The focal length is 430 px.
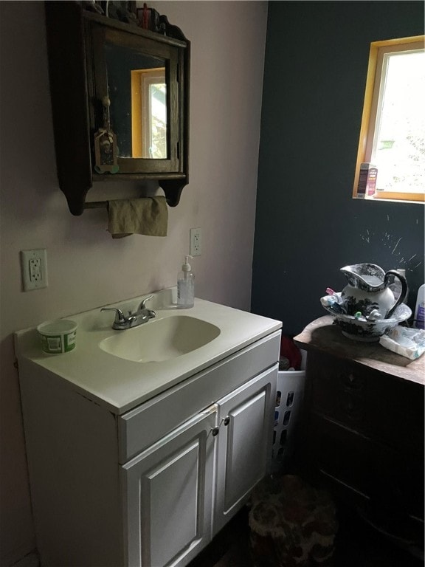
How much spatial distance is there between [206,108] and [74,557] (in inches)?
66.2

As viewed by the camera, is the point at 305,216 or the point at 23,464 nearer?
the point at 23,464

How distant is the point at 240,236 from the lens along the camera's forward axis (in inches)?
84.8

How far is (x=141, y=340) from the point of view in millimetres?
1544

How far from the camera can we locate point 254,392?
1.55 m

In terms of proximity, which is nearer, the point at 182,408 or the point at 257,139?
the point at 182,408

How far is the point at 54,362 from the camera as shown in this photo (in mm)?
1227

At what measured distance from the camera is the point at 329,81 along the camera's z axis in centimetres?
186

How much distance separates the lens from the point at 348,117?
1.83 metres

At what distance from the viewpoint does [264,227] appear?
86.6 inches

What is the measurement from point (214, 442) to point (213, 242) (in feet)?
3.03

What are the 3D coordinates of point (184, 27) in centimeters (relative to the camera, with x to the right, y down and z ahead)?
(-10, -95, 161)

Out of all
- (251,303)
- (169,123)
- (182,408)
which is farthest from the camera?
(251,303)

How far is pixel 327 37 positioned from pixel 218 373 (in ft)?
4.87

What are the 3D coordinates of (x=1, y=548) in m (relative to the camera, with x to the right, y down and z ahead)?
(-0.68, 0.86, 1.40)

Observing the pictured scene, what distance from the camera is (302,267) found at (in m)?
2.10

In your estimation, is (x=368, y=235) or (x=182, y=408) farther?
(x=368, y=235)

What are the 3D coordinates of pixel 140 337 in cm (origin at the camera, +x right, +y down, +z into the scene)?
(-26, 19, 154)

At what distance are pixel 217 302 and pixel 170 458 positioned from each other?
38.2 inches

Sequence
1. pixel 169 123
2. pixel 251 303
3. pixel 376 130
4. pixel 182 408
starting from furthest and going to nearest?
pixel 251 303, pixel 376 130, pixel 169 123, pixel 182 408

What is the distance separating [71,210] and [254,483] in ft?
4.05

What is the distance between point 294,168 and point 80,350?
1304 millimetres

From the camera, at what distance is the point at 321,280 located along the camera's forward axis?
2.04m
